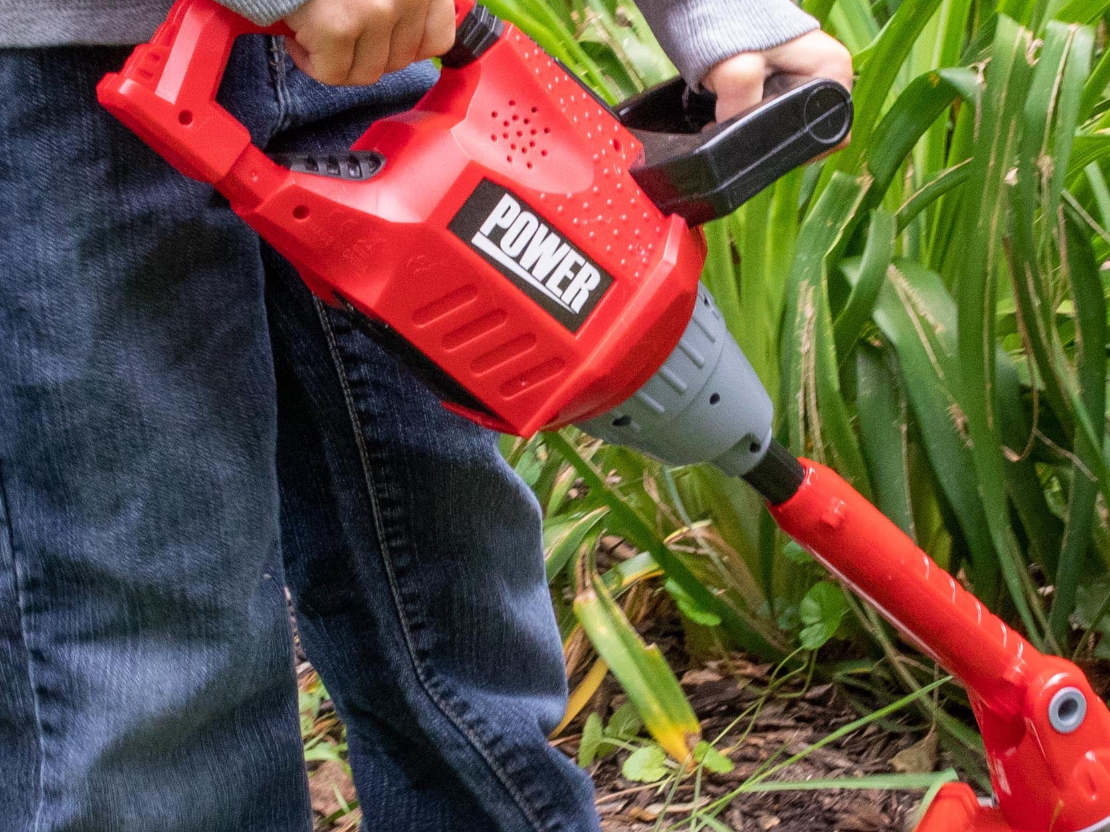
* **range to the red plastic housing located at [444, 214]:** 91.3 centimetres.
* **camera-to-red handle grip located at [190, 94] distance:** 86.9 centimetres.
* **camera depth of the spot at [569, 285]:** 93.9 centimetres.
* **the grey motor housing located at [696, 402] observed depth:** 98.8 centimetres.
* **lens-to-spot at [1019, 105] distance:** 112.5 centimetres.
